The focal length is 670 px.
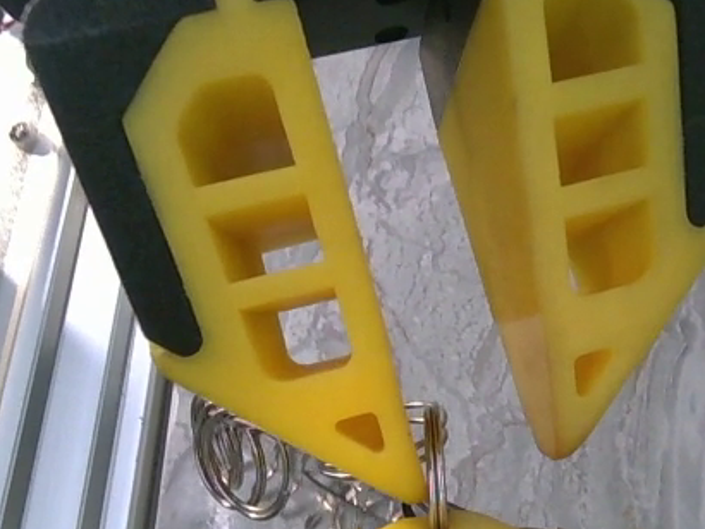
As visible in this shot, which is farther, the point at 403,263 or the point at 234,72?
the point at 403,263

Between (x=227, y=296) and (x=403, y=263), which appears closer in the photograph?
(x=227, y=296)

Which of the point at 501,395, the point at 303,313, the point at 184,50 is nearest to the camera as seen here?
the point at 184,50

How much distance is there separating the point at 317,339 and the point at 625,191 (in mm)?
198

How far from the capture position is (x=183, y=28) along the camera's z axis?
0.229ft

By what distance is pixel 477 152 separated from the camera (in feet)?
0.301

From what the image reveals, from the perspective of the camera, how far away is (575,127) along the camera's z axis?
2.93 inches

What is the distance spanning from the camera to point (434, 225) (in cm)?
27.7

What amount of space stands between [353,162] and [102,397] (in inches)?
5.45

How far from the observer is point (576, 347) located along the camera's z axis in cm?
7.9

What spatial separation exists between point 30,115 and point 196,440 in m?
0.177

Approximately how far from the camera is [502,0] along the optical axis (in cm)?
6.9

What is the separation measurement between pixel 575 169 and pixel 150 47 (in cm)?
5.1

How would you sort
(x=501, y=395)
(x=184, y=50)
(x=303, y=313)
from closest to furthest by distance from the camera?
(x=184, y=50), (x=501, y=395), (x=303, y=313)

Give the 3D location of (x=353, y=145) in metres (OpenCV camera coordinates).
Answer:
(0.001, -0.052, 0.299)

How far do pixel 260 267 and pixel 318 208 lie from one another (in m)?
0.017

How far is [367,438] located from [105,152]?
0.044 metres

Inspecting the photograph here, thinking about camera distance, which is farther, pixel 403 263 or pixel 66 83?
pixel 403 263

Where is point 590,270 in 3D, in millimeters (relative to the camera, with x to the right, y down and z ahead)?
(33, 1, 89)

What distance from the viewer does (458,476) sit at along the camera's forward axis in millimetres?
235

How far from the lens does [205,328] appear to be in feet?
0.251

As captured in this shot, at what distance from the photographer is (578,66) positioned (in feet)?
0.257

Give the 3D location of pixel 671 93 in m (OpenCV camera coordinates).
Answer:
(0.036, -0.019, 0.072)
